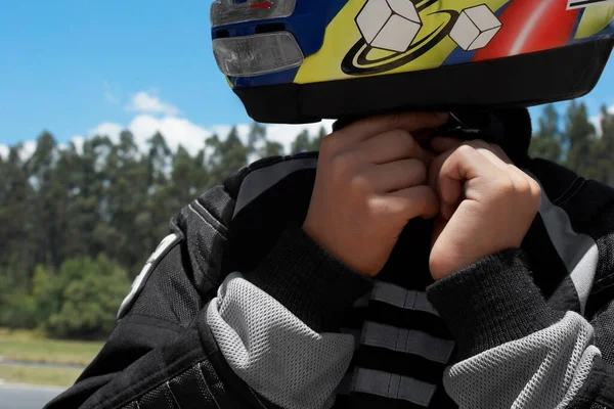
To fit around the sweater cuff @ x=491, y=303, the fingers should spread 76 millimeters.
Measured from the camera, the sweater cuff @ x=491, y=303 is 829 millimeters away.
